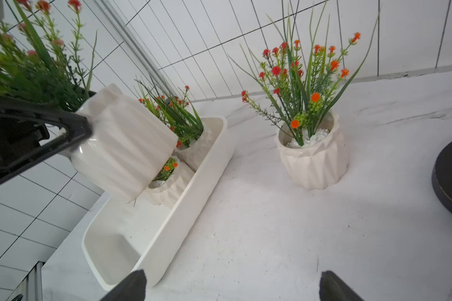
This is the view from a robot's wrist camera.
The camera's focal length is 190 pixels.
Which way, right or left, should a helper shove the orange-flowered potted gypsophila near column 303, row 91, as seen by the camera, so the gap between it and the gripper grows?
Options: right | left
right
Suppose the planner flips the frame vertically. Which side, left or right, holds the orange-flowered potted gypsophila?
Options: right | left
right
